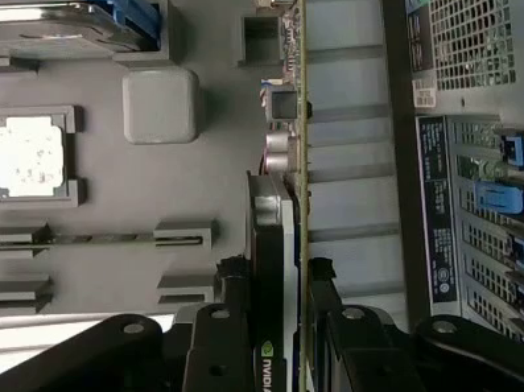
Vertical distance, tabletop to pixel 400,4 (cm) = 1.6
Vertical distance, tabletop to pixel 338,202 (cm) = 0.0
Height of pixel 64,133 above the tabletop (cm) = 1.9
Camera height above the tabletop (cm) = 34.5
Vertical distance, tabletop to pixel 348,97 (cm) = 0.0
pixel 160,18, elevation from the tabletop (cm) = 4.3
